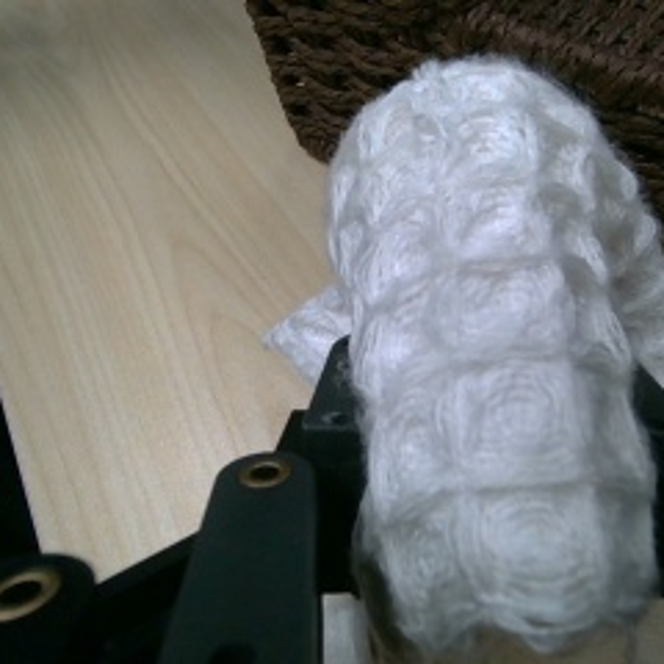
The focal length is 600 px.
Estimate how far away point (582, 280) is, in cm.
7.1
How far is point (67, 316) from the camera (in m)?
0.199
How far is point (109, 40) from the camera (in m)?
0.297
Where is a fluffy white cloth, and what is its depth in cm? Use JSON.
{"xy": [502, 300], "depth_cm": 6.7}
